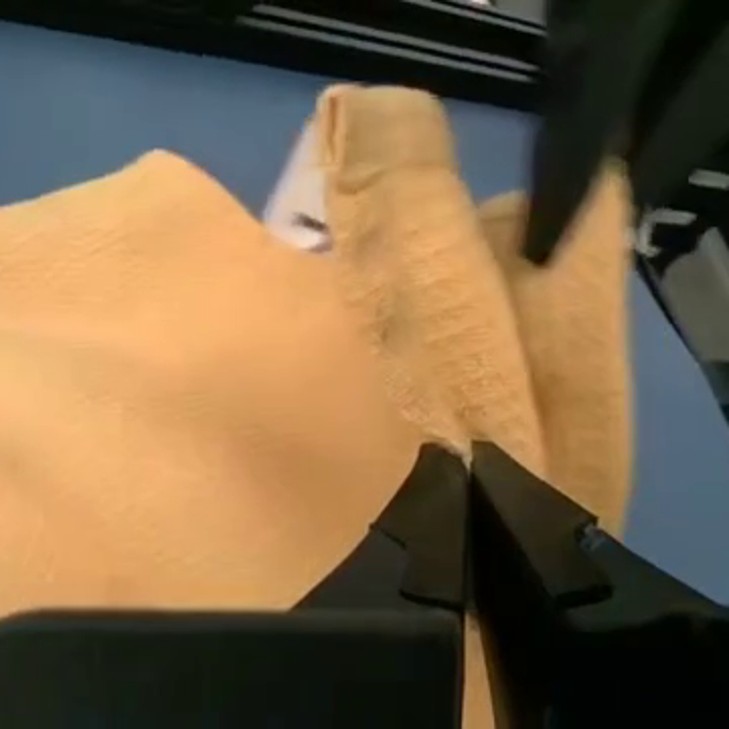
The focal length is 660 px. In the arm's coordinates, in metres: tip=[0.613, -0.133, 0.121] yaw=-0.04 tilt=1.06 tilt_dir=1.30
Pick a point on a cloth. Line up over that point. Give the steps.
Cloth: pixel (102, 401)
Spot straight below the gripper: (296, 649)
Gap right in the image: about -0.070 m
Gap up in the image: about 0.062 m
Image right, in the arm's axes = (cos(yaw), sin(yaw)) = (cos(-0.04), sin(-0.04)) = (0.999, -0.040)
Image up, in the arm's axes = (-sin(yaw), cos(yaw)) = (0.040, 0.999)
Move = gap right * image right + gap up * image up = -0.070 * (0.999, -0.040) + 0.062 * (0.040, 0.999) = (-0.067, 0.065) m
Goal = tip + move = (0.613, -0.133) + (-0.067, 0.065) = (0.546, -0.068) m
Length of the move = sqrt((-0.067)^2 + 0.065^2) = 0.093 m
Lined up to begin with (within 0.02 m)? 0.093 >= 0.02, so no
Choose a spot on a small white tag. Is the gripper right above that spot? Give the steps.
Small white tag: pixel (296, 221)
Spot straight below the gripper: (296, 649)
Gap right in the image: about -0.021 m
Gap up in the image: about 0.158 m
Image right, in the arm's axes = (cos(yaw), sin(yaw)) = (cos(-0.04), sin(-0.04)) = (0.999, -0.040)
Image up, in the arm's axes = (-sin(yaw), cos(yaw)) = (0.040, 0.999)
Move = gap right * image right + gap up * image up = -0.021 * (0.999, -0.040) + 0.158 * (0.040, 0.999) = (-0.015, 0.159) m
Goal = tip + move = (0.613, -0.133) + (-0.015, 0.159) = (0.598, 0.026) m
Length of the move = sqrt((-0.015)^2 + 0.159^2) = 0.160 m
Lined up (within 0.02 m)? 0.160 >= 0.02, so no
